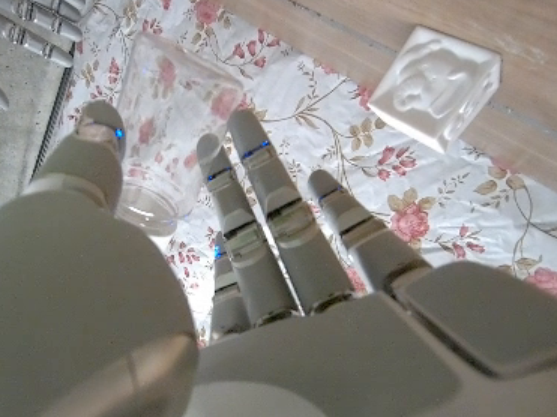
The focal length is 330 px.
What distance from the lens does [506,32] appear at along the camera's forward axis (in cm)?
20.9

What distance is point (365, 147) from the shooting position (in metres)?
0.625

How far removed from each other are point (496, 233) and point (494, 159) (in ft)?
0.326

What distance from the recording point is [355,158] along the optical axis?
2.073 ft

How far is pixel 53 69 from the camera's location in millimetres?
859

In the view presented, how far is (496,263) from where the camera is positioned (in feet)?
1.901

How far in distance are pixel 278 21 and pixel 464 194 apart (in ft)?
1.200

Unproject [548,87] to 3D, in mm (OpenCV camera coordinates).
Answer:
(155, -64, 246)

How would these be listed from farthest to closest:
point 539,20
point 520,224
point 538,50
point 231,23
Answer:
point 231,23 > point 520,224 > point 538,50 > point 539,20

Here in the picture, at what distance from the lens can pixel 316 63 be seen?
2.086 ft

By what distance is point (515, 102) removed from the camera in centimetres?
29.9

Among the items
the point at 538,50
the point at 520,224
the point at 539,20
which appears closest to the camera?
the point at 539,20

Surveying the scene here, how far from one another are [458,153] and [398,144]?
8.2 centimetres

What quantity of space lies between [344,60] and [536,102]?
269 millimetres

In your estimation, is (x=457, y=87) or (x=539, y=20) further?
(x=457, y=87)

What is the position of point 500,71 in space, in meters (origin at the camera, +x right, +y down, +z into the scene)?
(0.136, -0.079, 0.259)

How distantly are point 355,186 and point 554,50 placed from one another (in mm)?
435

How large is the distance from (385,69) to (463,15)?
0.700 ft

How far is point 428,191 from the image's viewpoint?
23.66 inches

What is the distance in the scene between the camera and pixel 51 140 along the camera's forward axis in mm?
897

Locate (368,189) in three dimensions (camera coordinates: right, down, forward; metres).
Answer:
(0.145, -0.026, 0.629)

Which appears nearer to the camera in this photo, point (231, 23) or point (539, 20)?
point (539, 20)

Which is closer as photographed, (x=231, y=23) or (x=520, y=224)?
(x=520, y=224)
